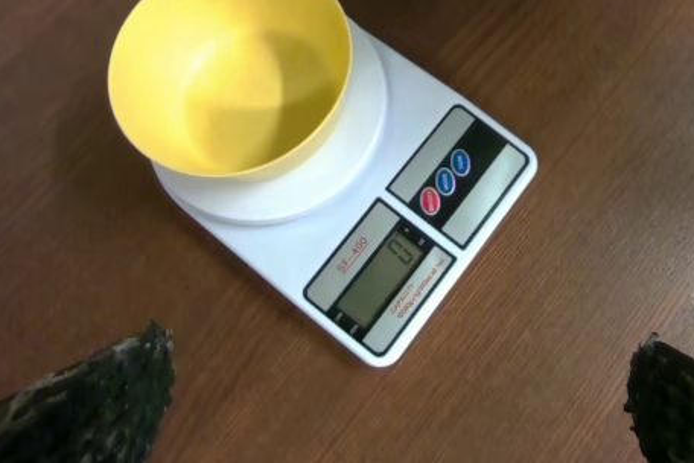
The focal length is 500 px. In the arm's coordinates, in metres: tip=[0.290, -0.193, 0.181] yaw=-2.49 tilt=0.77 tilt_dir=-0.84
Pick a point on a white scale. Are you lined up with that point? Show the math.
White scale: at (362, 232)
Where the gripper would land if it went straight down: (431, 354)
Error right in the image ≈ -0.037 m
Error up in the image ≈ 0.065 m
Image right, in the arm's axes = (cos(yaw), sin(yaw)) = (cos(-2.49), sin(-2.49)) = (-0.795, -0.606)
Image up, in the arm's axes = (-sin(yaw), cos(yaw)) = (0.606, -0.795)
Move = error right × image right + error up × image up = -0.037 × (-0.795, -0.606) + 0.065 × (0.606, -0.795) = (0.069, -0.029) m
Goal = tip + move = (0.290, -0.193) + (0.069, -0.029) = (0.359, -0.222) m
Length of the move = √(0.069² + (-0.029)²) = 0.075 m
Lined up (within 0.02 m)? 0.075 ≥ 0.02, so no
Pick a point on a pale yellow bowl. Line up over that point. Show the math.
Pale yellow bowl: at (233, 52)
Where the gripper would land if it went straight down: (431, 354)
Error right in the image ≈ -0.113 m
Error up in the image ≈ 0.165 m
Image right, in the arm's axes = (cos(yaw), sin(yaw)) = (cos(-2.49), sin(-2.49)) = (-0.795, -0.606)
Image up, in the arm's axes = (-sin(yaw), cos(yaw)) = (0.606, -0.795)
Move = error right × image right + error up × image up = -0.113 × (-0.795, -0.606) + 0.165 × (0.606, -0.795) = (0.190, -0.063) m
Goal = tip + move = (0.290, -0.193) + (0.190, -0.063) = (0.480, -0.256) m
Length of the move = √(0.190² + (-0.063)²) = 0.200 m
Lined up before moving (within 0.02 m)? 0.200 ≥ 0.02, so no
